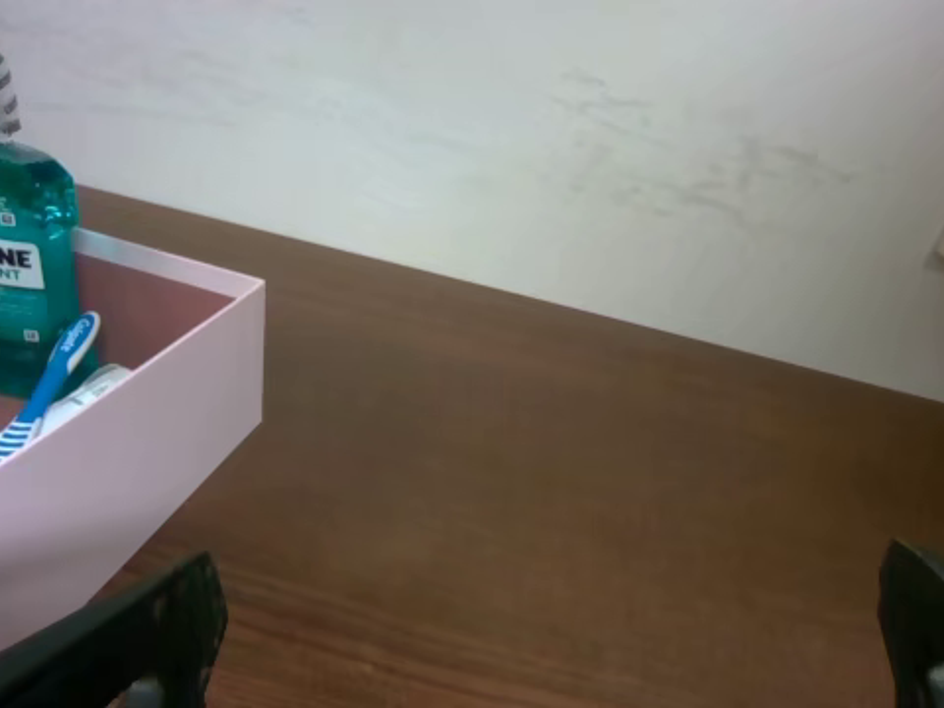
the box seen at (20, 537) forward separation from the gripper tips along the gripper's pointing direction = 3.8 inches
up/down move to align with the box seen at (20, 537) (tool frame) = Down 3.0 inches
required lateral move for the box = Left
